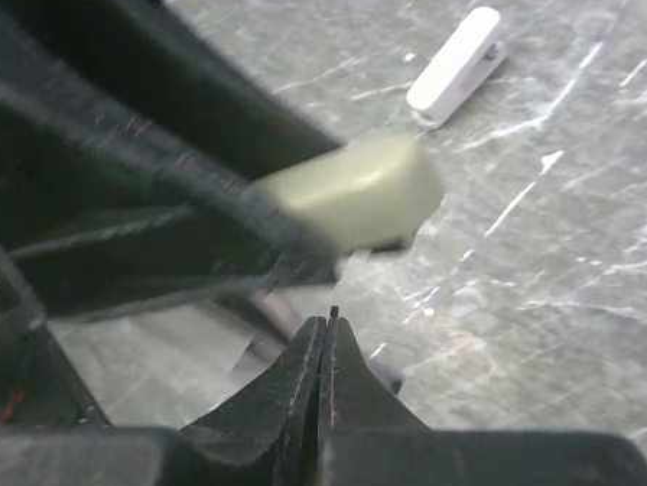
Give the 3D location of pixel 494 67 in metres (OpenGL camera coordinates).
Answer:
(0.155, 0.159, -0.511)

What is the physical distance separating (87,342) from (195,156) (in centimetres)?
46.4

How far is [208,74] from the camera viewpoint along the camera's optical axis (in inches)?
6.12

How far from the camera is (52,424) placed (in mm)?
506

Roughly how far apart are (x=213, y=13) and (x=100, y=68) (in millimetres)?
556

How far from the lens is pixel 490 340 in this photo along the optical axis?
0.420 metres

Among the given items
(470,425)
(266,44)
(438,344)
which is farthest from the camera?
(266,44)

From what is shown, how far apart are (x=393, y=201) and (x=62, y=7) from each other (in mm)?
107

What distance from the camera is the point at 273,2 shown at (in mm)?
648

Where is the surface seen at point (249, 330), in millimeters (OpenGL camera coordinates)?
(-23, -27, -176)

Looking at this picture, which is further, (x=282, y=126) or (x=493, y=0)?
(x=493, y=0)

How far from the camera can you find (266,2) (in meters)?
0.652

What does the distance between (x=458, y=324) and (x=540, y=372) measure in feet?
0.226

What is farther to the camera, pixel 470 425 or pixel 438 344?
pixel 438 344

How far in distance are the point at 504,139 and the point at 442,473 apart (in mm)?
487

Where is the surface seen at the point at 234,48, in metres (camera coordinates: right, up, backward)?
(-0.098, 0.215, -0.638)

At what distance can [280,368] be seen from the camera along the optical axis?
0.107 m

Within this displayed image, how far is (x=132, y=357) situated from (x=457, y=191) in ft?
1.062

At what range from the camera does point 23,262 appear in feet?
0.470

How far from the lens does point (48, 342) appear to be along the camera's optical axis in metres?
0.549

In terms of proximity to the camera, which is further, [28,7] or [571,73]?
[571,73]

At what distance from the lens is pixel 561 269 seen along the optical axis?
0.423m

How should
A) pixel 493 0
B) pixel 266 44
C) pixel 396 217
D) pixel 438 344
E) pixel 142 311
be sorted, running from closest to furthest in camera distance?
pixel 396 217, pixel 142 311, pixel 438 344, pixel 493 0, pixel 266 44
